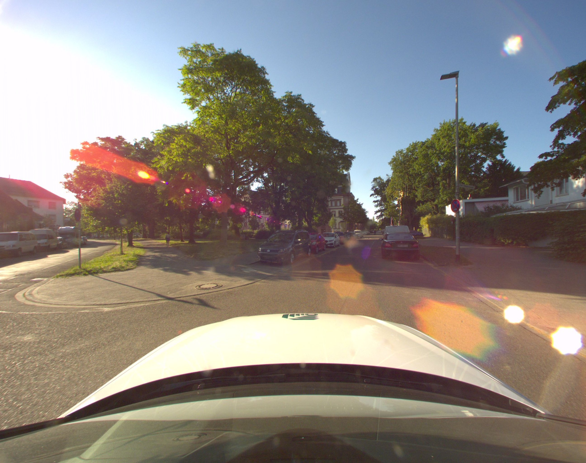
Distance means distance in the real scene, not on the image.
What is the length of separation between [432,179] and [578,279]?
55956 mm

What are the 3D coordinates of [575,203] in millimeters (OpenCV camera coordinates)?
(21713, -2070, 17135)

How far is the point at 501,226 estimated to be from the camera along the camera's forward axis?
16218 mm

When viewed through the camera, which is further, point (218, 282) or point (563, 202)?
point (563, 202)

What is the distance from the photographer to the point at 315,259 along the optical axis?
1215 centimetres

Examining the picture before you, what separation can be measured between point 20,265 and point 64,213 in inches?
3166

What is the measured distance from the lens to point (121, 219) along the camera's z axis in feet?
50.1

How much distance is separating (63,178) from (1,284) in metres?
35.3

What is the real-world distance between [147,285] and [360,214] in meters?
42.5

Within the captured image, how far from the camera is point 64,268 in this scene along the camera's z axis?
1132 cm

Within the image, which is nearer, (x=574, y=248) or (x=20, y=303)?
(x=20, y=303)

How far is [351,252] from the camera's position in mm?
15825

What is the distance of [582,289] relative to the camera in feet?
17.1

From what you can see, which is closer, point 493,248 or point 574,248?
point 574,248

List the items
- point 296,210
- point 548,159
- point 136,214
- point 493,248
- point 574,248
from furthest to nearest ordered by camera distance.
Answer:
point 296,210 > point 136,214 > point 493,248 > point 548,159 > point 574,248

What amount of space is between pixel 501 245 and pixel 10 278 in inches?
1098

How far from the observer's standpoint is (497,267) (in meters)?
8.34

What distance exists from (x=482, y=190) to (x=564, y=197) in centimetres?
2865

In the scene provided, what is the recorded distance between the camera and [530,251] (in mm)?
13175

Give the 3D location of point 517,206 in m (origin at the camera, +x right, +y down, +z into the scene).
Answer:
(21.03, -2.25, 20.96)

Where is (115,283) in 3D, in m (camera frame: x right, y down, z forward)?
(-6.20, 1.78, 7.48)

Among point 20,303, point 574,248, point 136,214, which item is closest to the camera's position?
point 20,303

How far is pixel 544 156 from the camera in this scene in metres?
10.9
